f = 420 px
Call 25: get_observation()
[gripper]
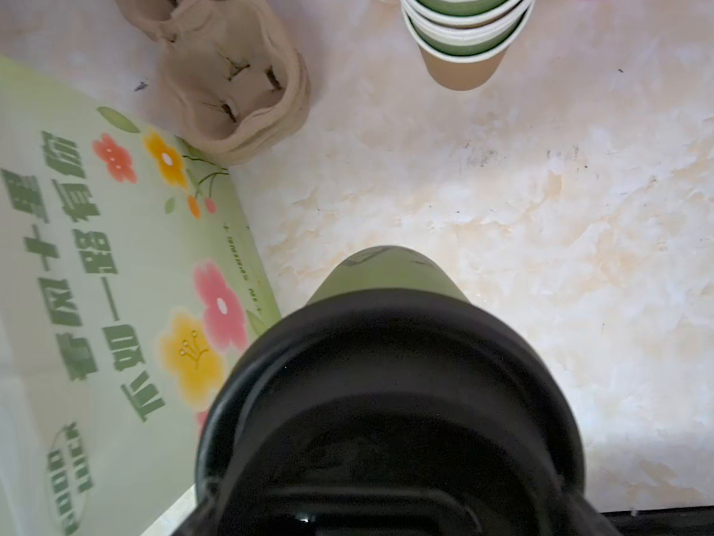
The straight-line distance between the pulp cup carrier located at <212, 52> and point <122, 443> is 11.2in.
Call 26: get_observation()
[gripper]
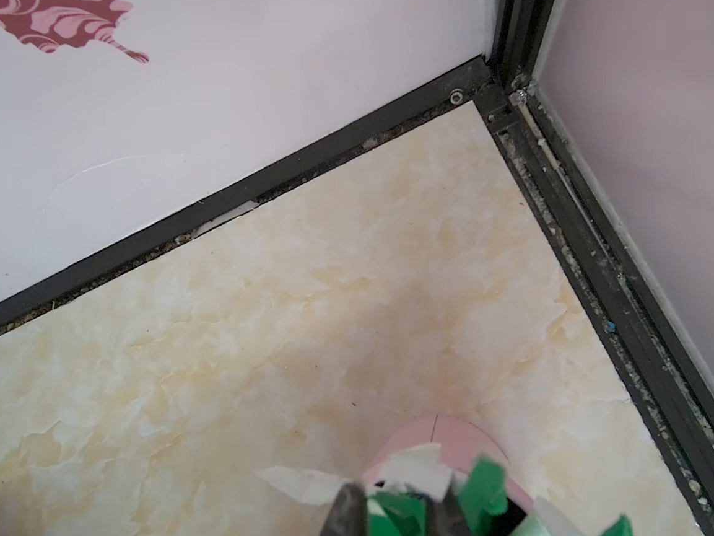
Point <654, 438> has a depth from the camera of 10.5in.
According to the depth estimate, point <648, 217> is 11.8in from the camera.
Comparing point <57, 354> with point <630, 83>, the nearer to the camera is point <630, 83>.
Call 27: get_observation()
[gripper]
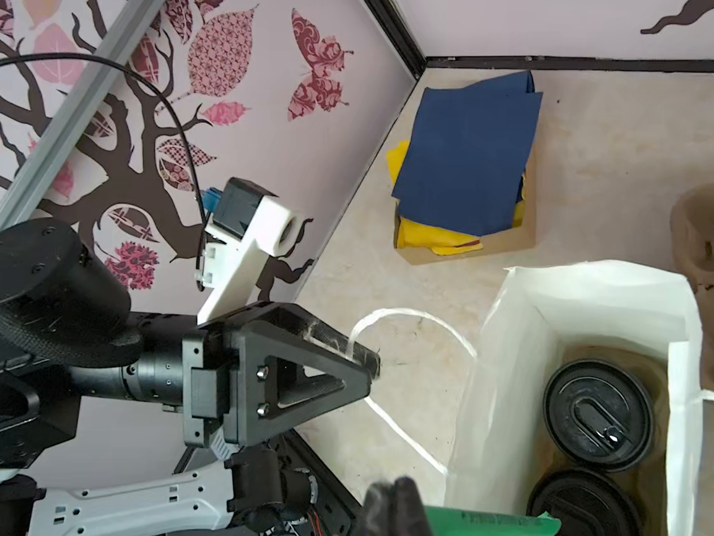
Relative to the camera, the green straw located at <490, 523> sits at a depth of 6.1in.
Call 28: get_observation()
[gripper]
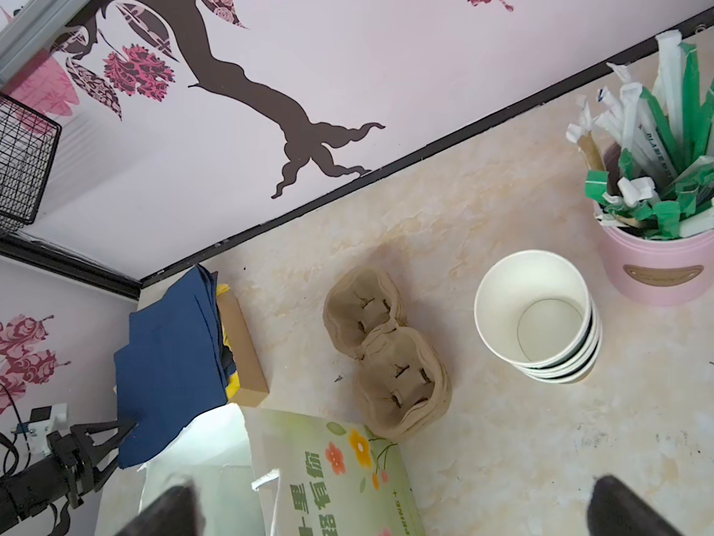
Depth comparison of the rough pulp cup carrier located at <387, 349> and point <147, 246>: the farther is point <147, 246>.
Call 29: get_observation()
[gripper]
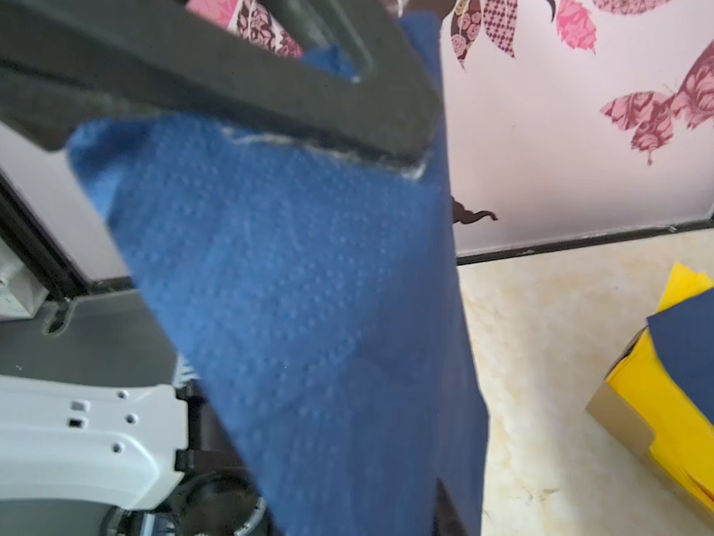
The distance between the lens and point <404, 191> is 3.0in.
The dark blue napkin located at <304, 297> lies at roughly 2.4in from the camera.
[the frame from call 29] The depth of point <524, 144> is 21.4in.
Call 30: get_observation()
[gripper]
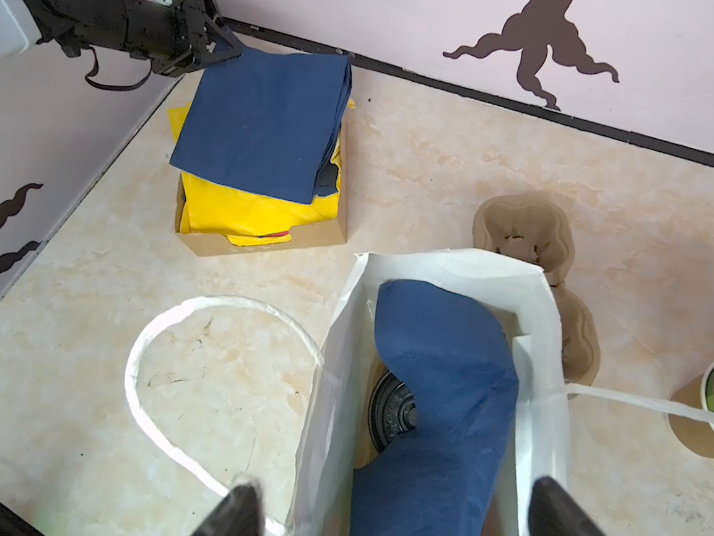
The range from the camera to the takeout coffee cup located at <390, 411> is 13.3in.
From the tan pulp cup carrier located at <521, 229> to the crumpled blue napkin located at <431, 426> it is 11.2in.
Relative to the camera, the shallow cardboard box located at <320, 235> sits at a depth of 21.2in.
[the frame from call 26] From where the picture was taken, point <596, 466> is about 10.5in away.
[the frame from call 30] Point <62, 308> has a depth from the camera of 23.0in.
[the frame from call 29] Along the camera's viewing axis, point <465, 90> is 19.2in out.
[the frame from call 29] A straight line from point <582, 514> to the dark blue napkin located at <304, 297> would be 17.2in long.
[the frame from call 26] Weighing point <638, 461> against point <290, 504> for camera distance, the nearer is point <638, 461>.
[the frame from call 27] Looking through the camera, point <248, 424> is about 9.8in away.
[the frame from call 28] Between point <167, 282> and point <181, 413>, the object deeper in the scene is point <167, 282>.
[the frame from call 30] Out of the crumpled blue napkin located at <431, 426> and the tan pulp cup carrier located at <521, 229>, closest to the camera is the crumpled blue napkin.
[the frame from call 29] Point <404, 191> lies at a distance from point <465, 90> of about 18.5in.
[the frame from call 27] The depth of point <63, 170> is 24.3in.
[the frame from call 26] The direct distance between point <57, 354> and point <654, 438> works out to 18.3in.
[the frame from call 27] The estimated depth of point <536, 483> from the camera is 14.8in.
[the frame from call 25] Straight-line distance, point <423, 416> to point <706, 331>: 14.3in.
